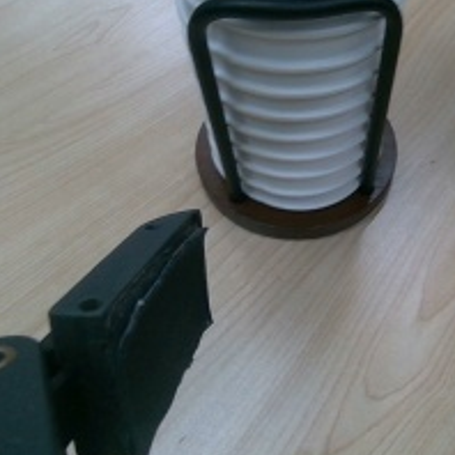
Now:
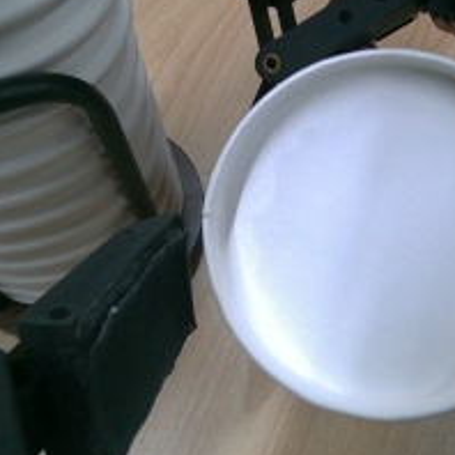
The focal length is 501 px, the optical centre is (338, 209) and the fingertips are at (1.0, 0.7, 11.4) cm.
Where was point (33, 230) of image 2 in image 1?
[300, 124]
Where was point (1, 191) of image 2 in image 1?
[302, 82]
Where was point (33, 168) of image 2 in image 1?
[327, 69]
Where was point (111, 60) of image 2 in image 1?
out of view
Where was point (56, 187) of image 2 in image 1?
[332, 90]
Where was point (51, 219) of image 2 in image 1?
[316, 117]
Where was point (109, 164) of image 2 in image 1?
[374, 80]
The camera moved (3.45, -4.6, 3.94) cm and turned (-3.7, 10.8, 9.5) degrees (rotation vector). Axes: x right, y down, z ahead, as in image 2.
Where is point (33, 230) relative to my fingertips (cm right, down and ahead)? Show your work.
Match in image 1: (300, 124)
Lens distortion: small
Corrected for the turn = (300, 124) rotated by (3.7, -10.8, -9.5) degrees = (185, 103)
Shift in x = 185 - 33 = 152 px
Pixels from centre = 185 - 338 = -153 px
Depth = (focal length * move right - pixels from centre * move ahead) / shift = (501 * 3.45 - (-153) * 3.94) / 152 = (1728.45 - (-602.82)) / 152 = 2331.27 / 152 = 15.3 cm
Right of the camera = (x - centre x) * depth / focal length = (33 - 338) * 15.3 / 501 = -9.3 cm
Down from the camera = (y - centre y) * depth / focal length = (230 - 209) * 15.3 / 501 = 0.6 cm
From the fingertips = (right, down, depth) - fingertips = (-9.3, 0.6, 15.3) - (1.0, 0.7, 11.4) = (-10.3, -0.1, 3.9) cm
Between the fingers? no
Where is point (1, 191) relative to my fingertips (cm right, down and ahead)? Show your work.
Match in image 1: (302, 82)
Lens distortion: small
Corrected for the turn = (302, 82) rotated by (3.7, -10.8, -9.5) degrees = (179, 58)
Shift in x = 179 - 1 = 178 px
Pixels from centre = 179 - 338 = -159 px
Depth = (focal length * move right - pixels from centre * move ahead) / shift = (501 * 3.45 - (-159) * 3.94) / 178 = (1728.45 - (-626.46)) / 178 = 2354.91 / 178 = 13.2 cm
Right of the camera ~ -9.0 cm
Down from the camera ~ -0.5 cm
From the fingertips = (right, down, depth) - fingertips = (-9.0, -0.5, 13.2) - (1.0, 0.7, 11.4) = (-10.0, -1.2, 1.8) cm
Between the fingers? no
